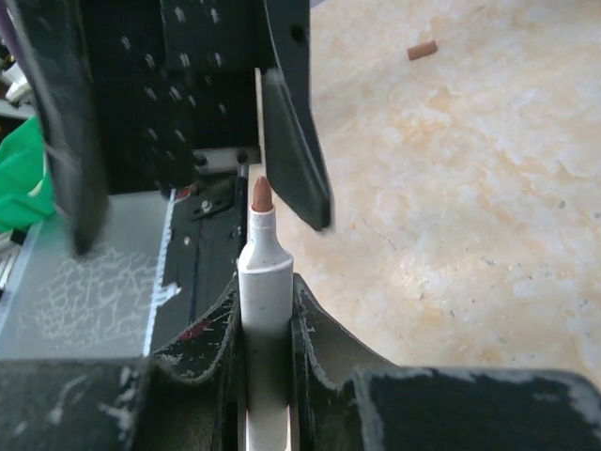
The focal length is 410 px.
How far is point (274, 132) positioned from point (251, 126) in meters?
0.044

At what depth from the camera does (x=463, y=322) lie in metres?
0.307

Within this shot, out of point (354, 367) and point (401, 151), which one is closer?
point (354, 367)

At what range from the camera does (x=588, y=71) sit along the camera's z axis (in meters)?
0.361

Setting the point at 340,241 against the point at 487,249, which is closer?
the point at 487,249

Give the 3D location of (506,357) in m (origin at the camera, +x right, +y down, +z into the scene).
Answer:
(0.141, 0.090, 0.282)

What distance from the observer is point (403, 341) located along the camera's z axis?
0.321m

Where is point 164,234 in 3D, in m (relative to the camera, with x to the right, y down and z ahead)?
(-0.182, 0.012, 0.535)

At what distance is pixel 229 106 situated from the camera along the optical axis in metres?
0.180

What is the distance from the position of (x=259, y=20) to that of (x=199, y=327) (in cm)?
12.3

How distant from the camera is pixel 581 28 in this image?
386mm

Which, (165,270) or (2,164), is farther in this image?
(2,164)

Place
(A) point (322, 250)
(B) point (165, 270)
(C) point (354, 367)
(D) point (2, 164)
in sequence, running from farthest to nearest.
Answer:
(D) point (2, 164)
(B) point (165, 270)
(A) point (322, 250)
(C) point (354, 367)

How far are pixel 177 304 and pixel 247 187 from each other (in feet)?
0.545

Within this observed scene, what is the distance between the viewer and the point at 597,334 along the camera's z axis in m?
0.264

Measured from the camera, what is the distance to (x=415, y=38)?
49.4 cm

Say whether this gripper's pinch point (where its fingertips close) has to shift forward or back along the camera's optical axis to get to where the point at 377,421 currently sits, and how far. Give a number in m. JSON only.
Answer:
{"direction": "back", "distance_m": 0.115}

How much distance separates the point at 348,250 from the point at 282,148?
25.9 centimetres

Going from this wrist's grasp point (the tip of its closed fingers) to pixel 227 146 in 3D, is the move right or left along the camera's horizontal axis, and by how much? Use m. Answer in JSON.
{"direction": "left", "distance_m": 0.023}

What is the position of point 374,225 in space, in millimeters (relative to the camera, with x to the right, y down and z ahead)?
(69, 1, 388)

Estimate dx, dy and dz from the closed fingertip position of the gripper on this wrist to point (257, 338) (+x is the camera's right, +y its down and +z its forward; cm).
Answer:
(0.0, 0.8, -4.4)

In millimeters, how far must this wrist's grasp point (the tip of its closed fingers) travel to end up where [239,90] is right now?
88

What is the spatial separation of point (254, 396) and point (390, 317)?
0.245 meters

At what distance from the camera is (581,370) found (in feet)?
0.848

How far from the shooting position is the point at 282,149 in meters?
0.140

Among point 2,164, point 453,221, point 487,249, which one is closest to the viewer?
point 487,249

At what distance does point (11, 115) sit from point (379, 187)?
9.929 feet
